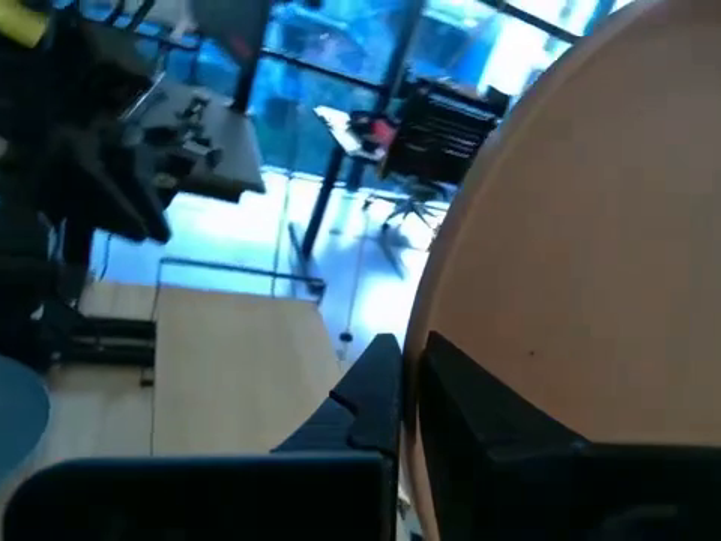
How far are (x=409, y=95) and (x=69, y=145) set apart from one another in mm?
2096

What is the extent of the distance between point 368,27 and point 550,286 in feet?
11.93

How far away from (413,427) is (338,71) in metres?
3.66

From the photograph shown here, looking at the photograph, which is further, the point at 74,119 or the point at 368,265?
the point at 368,265

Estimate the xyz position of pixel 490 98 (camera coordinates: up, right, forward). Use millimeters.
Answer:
(816, 616, 2303)

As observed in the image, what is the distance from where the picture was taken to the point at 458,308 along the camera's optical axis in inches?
4.86

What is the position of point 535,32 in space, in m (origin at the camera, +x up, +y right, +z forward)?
(1.756, 1.291, 3.568)

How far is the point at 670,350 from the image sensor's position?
0.16 meters

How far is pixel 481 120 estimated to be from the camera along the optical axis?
7.586 ft

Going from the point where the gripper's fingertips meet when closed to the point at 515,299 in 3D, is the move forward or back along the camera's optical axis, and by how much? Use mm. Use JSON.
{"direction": "forward", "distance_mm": 25}

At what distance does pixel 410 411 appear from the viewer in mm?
94

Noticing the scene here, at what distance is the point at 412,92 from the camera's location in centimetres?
220.3

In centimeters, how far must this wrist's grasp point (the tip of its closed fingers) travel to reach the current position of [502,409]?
4.0

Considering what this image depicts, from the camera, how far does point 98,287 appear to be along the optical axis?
732 mm

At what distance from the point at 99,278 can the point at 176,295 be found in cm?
28.2

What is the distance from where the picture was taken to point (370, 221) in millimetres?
3800

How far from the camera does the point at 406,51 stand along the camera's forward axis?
3.48m

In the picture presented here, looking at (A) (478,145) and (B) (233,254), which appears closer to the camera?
(A) (478,145)

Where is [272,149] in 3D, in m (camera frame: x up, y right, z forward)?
(0.895, -0.650, 3.605)

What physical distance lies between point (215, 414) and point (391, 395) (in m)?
0.40

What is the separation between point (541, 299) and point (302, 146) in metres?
3.65

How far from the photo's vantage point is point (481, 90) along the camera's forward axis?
2314 millimetres

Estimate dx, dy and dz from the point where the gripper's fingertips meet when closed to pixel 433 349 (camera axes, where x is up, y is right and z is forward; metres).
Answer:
(0.003, 0.003, -0.015)

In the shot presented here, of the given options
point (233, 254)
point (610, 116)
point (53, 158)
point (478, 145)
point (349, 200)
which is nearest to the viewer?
point (610, 116)

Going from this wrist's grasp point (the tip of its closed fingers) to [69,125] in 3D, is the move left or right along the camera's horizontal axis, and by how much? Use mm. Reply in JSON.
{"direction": "left", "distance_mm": 193}

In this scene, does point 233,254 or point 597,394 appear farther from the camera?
point 233,254

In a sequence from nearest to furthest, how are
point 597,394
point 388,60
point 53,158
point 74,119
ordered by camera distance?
point 597,394 < point 53,158 < point 74,119 < point 388,60
